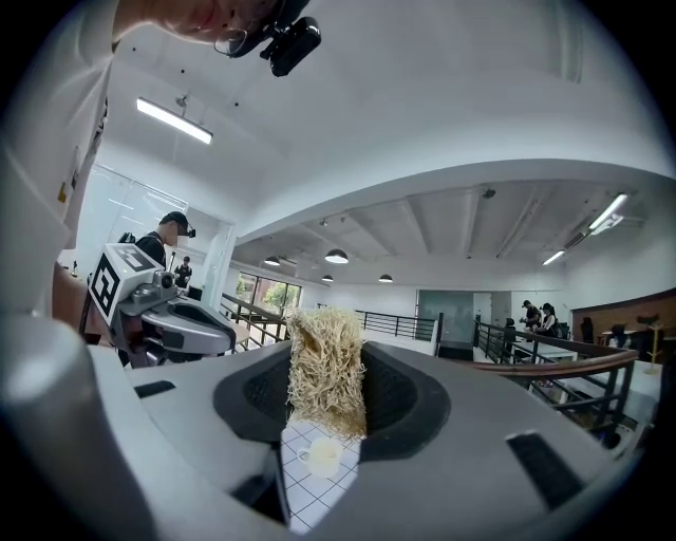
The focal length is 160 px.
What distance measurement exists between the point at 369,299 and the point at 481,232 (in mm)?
4751

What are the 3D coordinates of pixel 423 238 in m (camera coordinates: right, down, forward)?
(2.794, -0.870, 4.642)

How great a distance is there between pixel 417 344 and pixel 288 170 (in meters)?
6.123

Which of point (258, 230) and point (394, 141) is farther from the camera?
point (258, 230)

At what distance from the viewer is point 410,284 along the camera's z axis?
5.893m

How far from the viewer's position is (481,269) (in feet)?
14.775

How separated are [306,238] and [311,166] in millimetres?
3870

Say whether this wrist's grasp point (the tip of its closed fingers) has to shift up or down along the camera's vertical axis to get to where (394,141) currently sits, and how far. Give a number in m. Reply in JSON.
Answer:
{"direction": "up", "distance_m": 1.185}

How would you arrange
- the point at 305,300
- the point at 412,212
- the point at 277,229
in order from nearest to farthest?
the point at 277,229 < the point at 412,212 < the point at 305,300

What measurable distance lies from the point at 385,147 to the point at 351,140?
59.0 cm

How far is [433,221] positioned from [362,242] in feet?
7.938

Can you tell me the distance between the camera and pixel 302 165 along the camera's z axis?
6.861ft

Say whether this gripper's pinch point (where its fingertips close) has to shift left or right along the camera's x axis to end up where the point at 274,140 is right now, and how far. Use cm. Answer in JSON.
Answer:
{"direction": "left", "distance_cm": 100.4}

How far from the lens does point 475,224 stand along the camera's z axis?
3.305 m

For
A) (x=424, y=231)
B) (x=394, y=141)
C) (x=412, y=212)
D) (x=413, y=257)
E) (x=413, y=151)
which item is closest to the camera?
(x=413, y=151)

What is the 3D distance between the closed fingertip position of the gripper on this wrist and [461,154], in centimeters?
137.4

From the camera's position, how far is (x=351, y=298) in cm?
716.1

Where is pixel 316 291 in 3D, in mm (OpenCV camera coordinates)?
(-849, 1178, 7343)

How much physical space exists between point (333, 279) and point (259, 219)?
5.373m

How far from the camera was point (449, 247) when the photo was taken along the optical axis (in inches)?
188.97

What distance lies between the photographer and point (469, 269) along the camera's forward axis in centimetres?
476.8

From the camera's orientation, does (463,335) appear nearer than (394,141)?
No

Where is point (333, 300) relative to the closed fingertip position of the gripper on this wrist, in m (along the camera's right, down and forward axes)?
(-0.059, 1.641, 7.551)

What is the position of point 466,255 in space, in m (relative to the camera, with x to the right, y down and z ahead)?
(4.808, -0.387, 4.867)

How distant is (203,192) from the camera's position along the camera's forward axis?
2337 millimetres

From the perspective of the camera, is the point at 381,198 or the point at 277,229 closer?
the point at 381,198

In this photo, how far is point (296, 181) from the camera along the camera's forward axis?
6.745 feet
